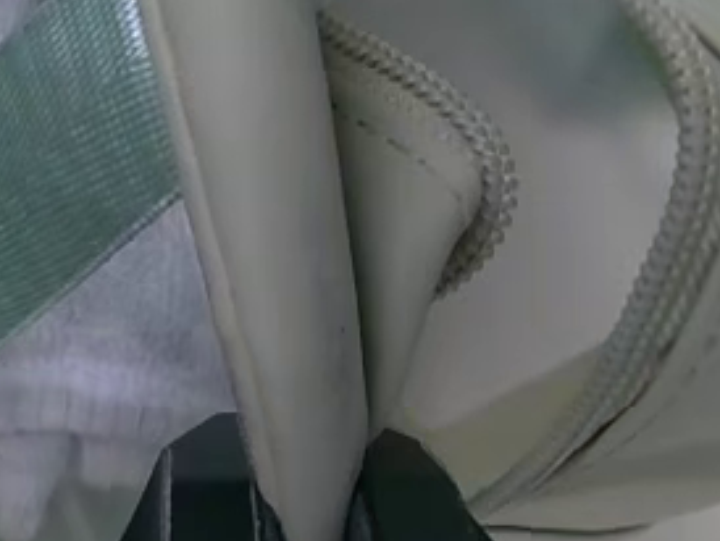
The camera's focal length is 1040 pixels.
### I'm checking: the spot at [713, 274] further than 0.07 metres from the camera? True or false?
True

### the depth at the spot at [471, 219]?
0.093 metres

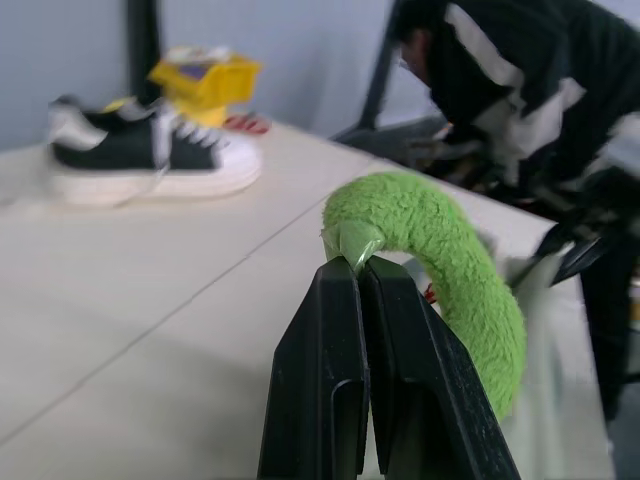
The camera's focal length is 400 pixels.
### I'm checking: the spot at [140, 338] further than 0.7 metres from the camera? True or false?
False

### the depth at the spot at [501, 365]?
0.098 metres

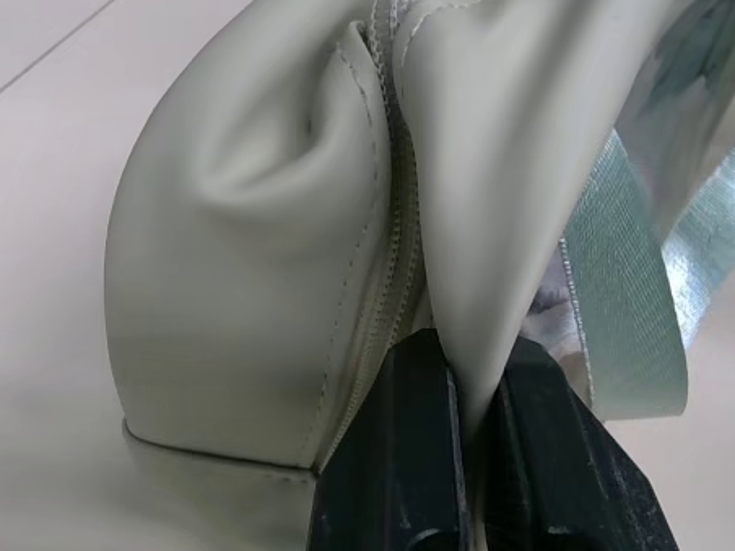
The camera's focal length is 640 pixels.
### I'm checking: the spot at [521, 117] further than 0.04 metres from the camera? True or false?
True

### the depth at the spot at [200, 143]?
0.097 metres

